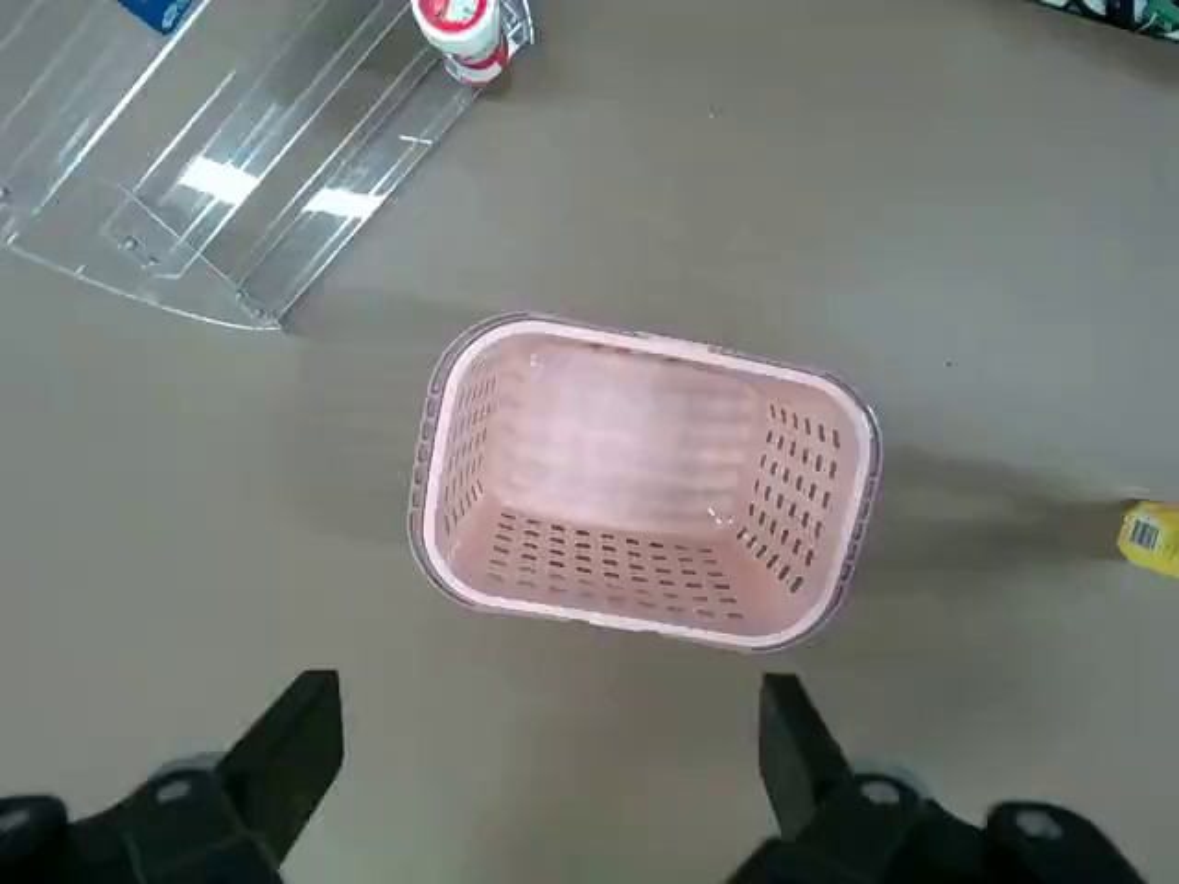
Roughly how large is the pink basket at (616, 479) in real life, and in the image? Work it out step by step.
Physical span: about 29.9 cm
Edges: (418, 447), (865, 524)
Span in the image = sqrt((865 - 418)^2 + (524 - 447)^2) = 454 px
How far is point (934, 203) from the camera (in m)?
0.612
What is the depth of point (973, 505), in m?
0.672
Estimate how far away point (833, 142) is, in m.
0.596
